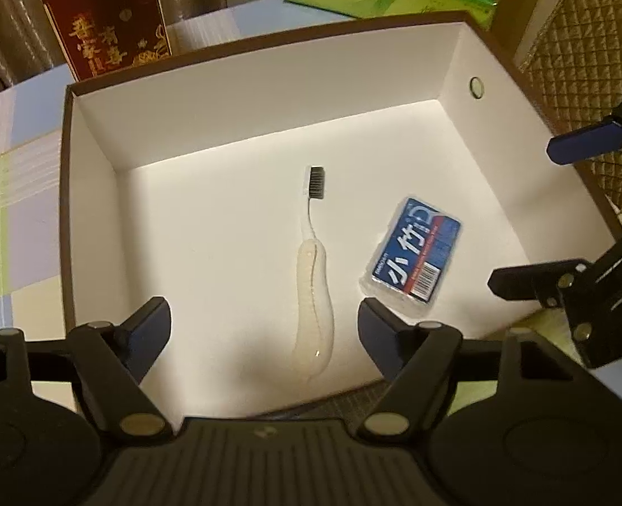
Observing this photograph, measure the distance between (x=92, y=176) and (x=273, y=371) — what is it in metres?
0.199

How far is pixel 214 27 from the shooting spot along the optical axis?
1.471 feet

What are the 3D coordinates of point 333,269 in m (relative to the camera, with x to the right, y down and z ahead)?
(0.018, 0.013, 0.331)

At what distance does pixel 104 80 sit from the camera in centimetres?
25.9

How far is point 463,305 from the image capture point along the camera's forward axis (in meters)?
0.323

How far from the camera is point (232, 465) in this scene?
0.180 ft

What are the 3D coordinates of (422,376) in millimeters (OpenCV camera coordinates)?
(23, 25, 80)

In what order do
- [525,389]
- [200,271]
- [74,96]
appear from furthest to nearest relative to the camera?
1. [200,271]
2. [74,96]
3. [525,389]

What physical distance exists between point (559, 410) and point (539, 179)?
287 mm

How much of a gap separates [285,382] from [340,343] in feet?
0.162

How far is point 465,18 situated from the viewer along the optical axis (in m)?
0.308

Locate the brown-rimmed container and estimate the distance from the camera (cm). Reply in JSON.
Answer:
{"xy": [68, 205], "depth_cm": 22.1}

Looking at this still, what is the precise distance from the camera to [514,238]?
13.78 inches

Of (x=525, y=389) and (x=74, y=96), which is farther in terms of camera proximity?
(x=74, y=96)

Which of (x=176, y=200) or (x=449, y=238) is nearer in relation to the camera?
(x=449, y=238)

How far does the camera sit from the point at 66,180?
22.7cm

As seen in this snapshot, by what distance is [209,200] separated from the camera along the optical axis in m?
0.350

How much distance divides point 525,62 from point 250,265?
0.828m
